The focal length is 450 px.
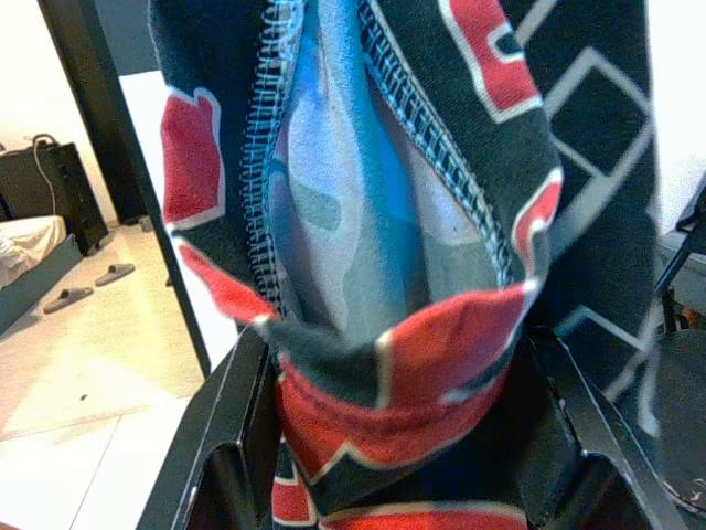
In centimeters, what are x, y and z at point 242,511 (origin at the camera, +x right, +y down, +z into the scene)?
(-1.9, 4.1, 7.4)

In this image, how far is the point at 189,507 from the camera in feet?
0.211

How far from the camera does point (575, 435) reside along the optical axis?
68 mm

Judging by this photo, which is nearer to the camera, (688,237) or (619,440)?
(619,440)

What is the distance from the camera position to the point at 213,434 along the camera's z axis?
0.229ft

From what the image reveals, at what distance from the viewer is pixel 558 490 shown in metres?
0.071

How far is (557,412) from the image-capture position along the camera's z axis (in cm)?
7.2

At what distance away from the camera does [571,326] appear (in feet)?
0.309

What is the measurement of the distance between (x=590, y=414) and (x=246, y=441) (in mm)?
54

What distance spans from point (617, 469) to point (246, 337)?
63 mm

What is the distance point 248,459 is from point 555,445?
49 millimetres

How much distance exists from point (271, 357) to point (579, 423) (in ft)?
0.170

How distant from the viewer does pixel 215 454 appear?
6.8 centimetres

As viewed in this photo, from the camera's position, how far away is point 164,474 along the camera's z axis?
0.065m

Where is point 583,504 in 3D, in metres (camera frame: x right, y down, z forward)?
(0.035, 0.038, 0.069)

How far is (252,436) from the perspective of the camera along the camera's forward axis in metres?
0.071

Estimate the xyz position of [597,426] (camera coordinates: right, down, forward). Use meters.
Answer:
(0.037, 0.025, 0.068)

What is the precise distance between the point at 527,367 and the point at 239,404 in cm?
5.1
